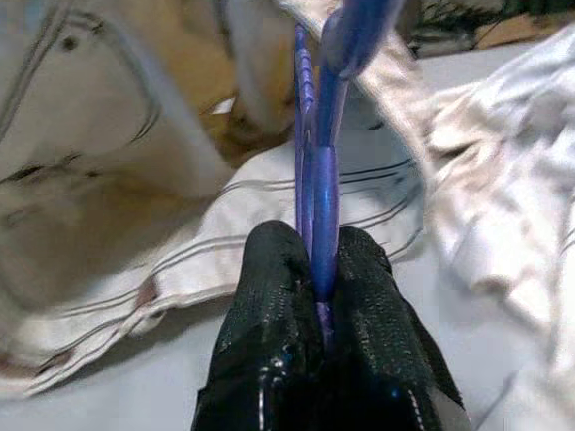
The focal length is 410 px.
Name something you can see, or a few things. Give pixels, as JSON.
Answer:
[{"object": "blue hanger", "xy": [318, 169]}]

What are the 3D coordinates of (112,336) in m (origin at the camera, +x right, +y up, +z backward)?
(-0.105, -0.072, -0.240)

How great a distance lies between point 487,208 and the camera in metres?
0.276

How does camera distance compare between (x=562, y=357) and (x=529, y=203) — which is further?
(x=529, y=203)

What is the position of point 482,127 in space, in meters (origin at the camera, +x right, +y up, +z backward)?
(0.161, 0.073, -0.337)

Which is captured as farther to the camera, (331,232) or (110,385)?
(110,385)

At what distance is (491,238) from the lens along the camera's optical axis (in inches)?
9.75

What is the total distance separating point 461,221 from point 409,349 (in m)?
0.237

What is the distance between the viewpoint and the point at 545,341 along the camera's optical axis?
0.194 metres

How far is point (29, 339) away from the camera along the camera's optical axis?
0.277 m

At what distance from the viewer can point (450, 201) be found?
296mm

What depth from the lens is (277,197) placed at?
0.958 feet

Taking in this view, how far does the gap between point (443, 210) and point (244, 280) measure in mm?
250

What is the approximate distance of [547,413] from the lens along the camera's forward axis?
0.153 m

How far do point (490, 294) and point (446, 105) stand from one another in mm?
200

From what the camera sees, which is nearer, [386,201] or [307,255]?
[307,255]

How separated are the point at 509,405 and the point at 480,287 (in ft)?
0.230

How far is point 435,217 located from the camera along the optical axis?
0.951ft
